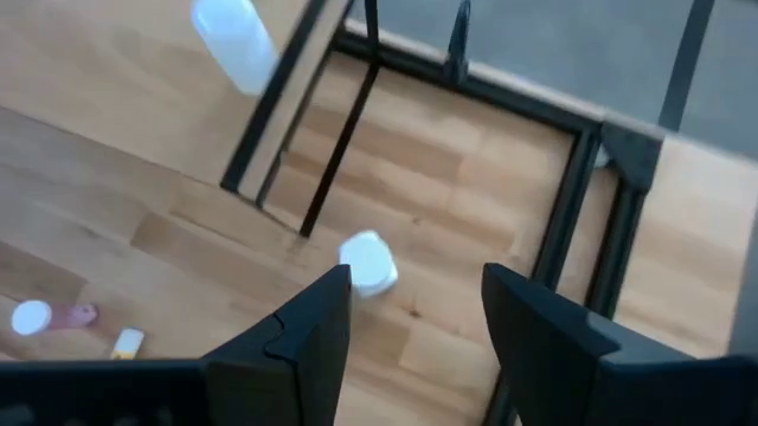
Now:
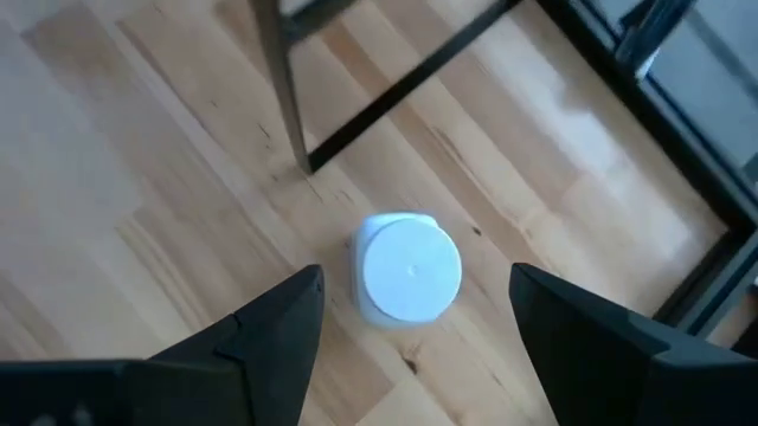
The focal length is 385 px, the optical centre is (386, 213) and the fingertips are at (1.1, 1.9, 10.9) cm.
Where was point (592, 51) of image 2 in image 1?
[434, 80]
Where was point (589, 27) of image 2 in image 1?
[422, 71]
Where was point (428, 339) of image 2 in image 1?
[415, 294]
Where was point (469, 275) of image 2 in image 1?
[421, 248]
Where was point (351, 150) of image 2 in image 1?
[322, 213]
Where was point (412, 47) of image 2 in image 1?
[330, 137]
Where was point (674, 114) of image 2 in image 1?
[498, 90]
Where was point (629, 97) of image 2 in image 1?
[469, 93]
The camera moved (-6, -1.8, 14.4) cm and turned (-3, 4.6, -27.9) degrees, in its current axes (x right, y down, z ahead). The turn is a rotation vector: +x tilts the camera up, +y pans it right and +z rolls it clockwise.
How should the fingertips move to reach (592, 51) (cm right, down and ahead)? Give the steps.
Match in image 1: (434, 80)
Lens distortion: small
Corrected for the turn = (434, 80) rotated by (3, -4.6, 27.9) degrees = (466, 91)
Parallax in x = 466 − 592 = -126 px
Pixels from centre = 466 − 386 = 80 px
Depth = (focal length × move right − pixels from centre × move ahead) / parallax = (385 × (-6) − 80 × 14.4) / (-126) = (-2310 − 1152) / (-126) = -3462 / (-126) = 27.5 cm
Right of the camera ≈ 14.9 cm
Down from the camera ≈ -11.7 cm
Offset = (right, down, depth) − fingertips = (14.9, -11.7, 27.5) − (1.1, 1.9, 10.9) = (13.8, -13.6, 16.6) cm
Between the fingers? no
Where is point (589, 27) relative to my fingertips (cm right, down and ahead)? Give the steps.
Match in image 1: (422, 71)
Lens distortion: small
Corrected for the turn = (422, 71) rotated by (3, -4.6, 27.9) degrees = (460, 77)
Parallax in x = 460 − 589 = -129 px
Pixels from centre = 460 − 386 = 74 px
Depth = (focal length × move right − pixels from centre × move ahead) / parallax = (385 × (-6) − 74 × 14.4) / (-129) = (-2310 − 1065.6) / (-129) = -3375.6 / (-129) = 26.2 cm
Right of the camera ≈ 14.0 cm
Down from the camera ≈ -12.8 cm
Offset = (right, down, depth) − fingertips = (14.0, -12.8, 26.2) − (1.1, 1.9, 10.9) = (12.9, -14.7, 15.3) cm
Between the fingers? no
